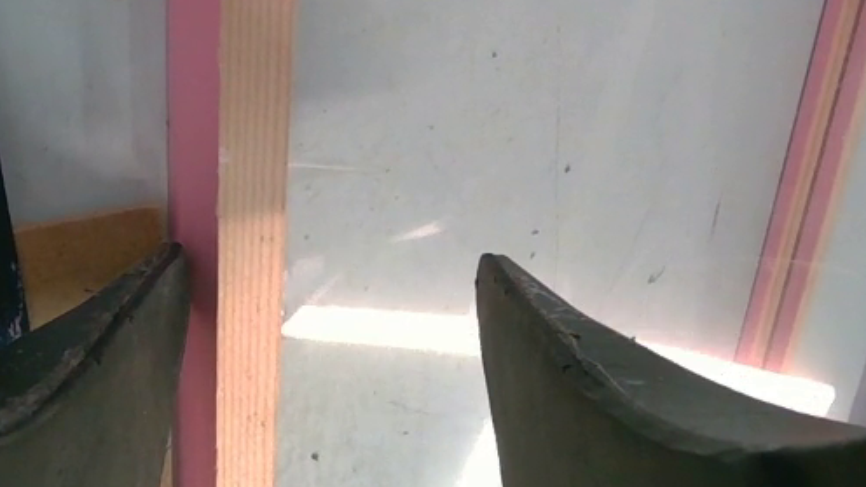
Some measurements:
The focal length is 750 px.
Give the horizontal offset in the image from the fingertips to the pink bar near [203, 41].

Left 2.4 centimetres.

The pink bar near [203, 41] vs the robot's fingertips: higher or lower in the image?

Higher.

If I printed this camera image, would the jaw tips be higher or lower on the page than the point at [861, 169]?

Lower.

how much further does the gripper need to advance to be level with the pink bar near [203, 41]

Roughly 2.2 centimetres.

